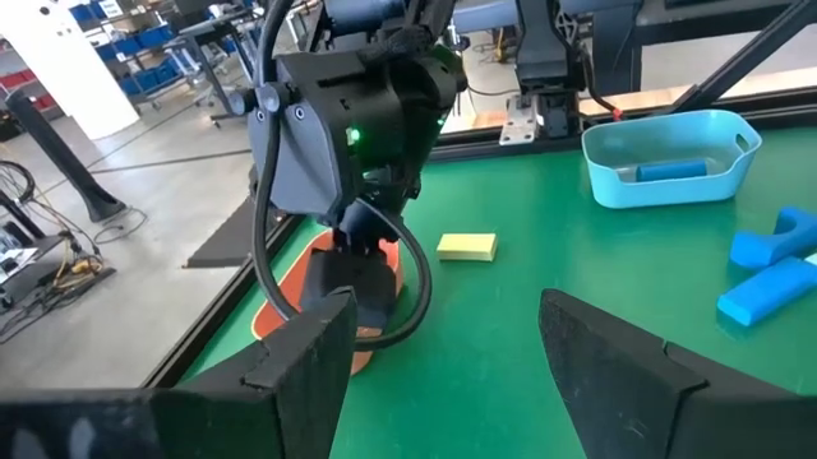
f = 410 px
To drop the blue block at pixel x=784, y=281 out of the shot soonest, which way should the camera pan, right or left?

left

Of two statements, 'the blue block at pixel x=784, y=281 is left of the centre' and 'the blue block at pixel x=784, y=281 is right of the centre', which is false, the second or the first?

the first

